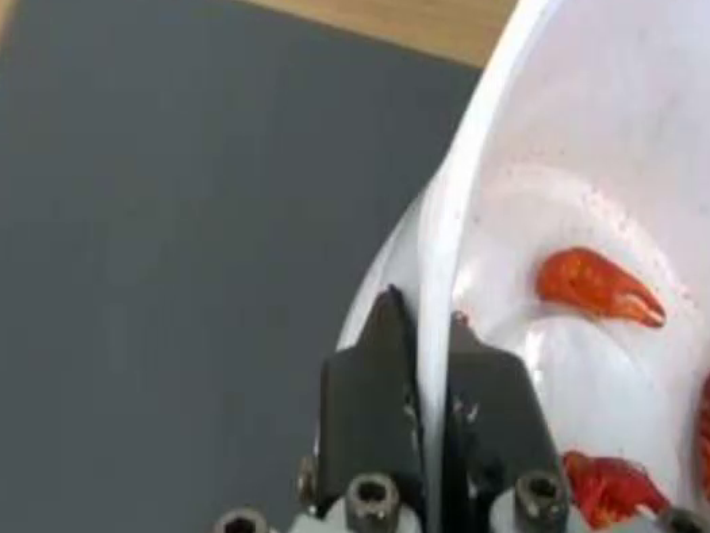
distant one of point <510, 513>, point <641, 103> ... Point <641, 103>
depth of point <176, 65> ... 40.0cm
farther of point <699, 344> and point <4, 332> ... Point <4, 332>
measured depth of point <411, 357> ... 12.2cm
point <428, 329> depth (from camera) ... 11.9cm
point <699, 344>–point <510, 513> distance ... 17.4cm
